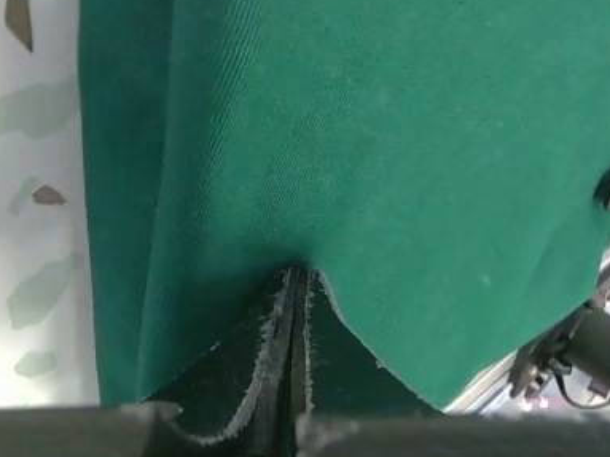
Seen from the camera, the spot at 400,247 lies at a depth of 7.1 inches.
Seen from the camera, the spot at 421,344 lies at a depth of 8.6 inches.
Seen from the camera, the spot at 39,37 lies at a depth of 5.2 inches.
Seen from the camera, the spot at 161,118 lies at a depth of 5.3 inches.
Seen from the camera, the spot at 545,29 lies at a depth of 6.8 inches.
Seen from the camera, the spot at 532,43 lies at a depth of 6.8 inches.
